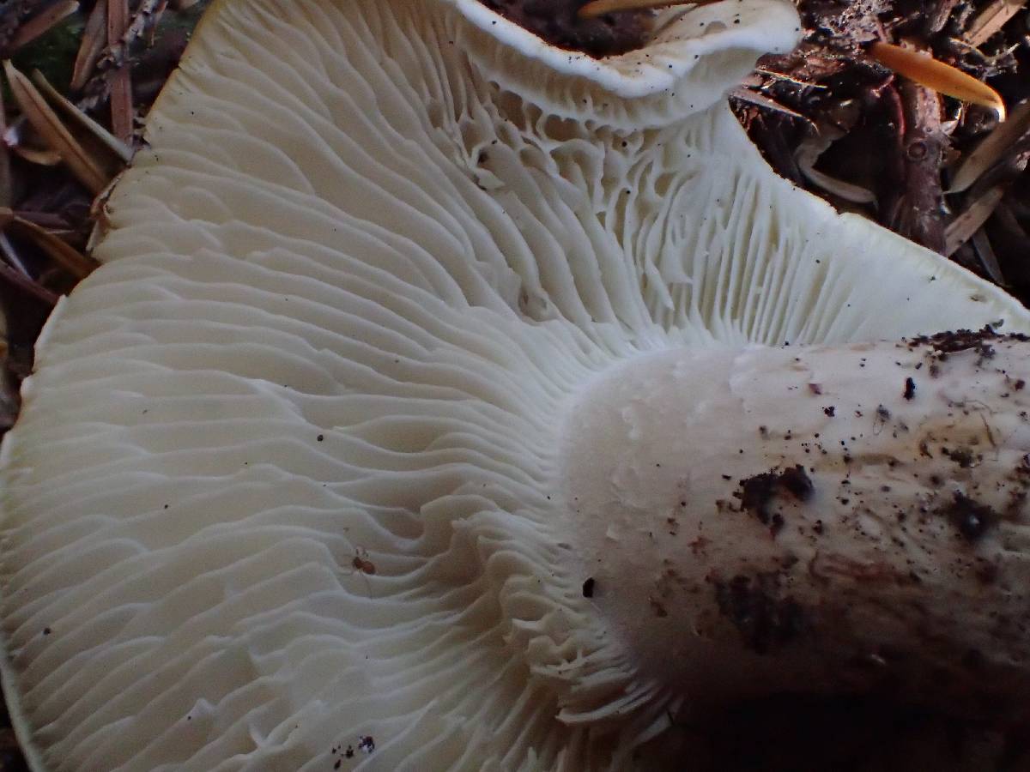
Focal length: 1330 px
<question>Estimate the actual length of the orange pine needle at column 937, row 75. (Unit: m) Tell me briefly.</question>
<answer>Looks like 0.018 m.</answer>
